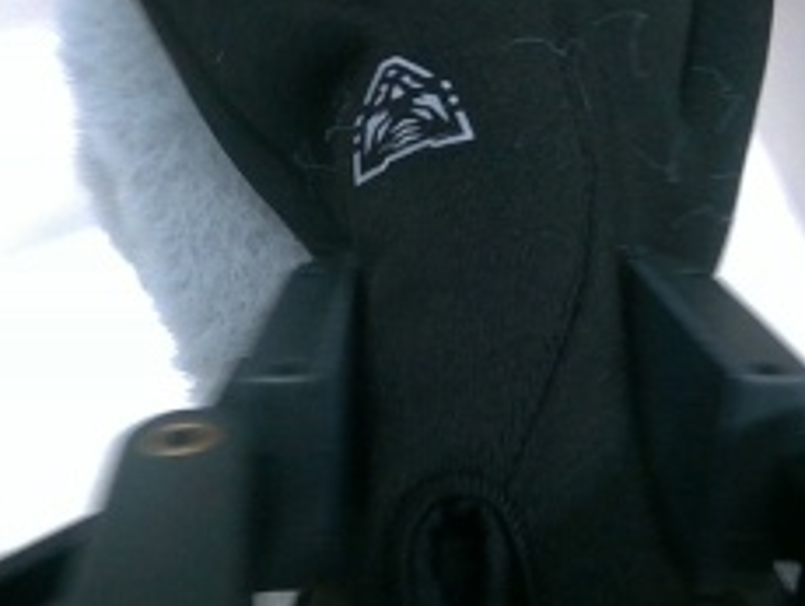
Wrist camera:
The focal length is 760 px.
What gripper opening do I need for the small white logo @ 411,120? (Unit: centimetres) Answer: 1.4 centimetres
